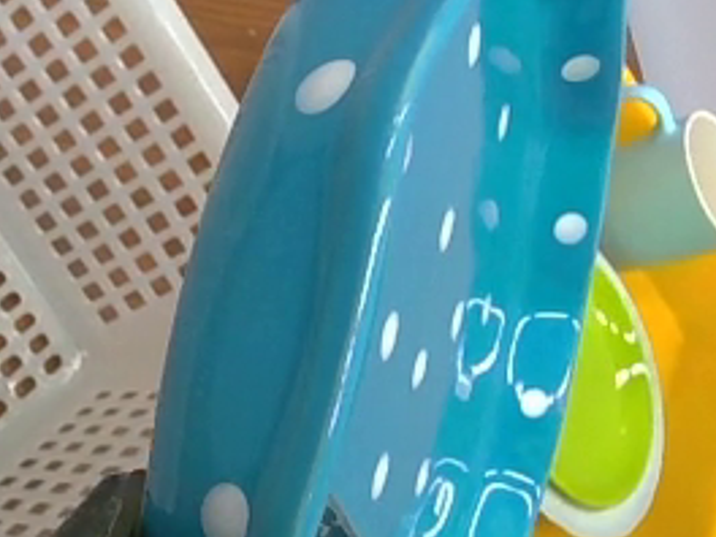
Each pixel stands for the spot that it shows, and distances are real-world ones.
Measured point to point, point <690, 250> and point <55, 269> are forty-one centimetres apart.
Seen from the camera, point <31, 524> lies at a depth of thirty-one centimetres.
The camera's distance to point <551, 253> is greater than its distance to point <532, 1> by four centimetres.
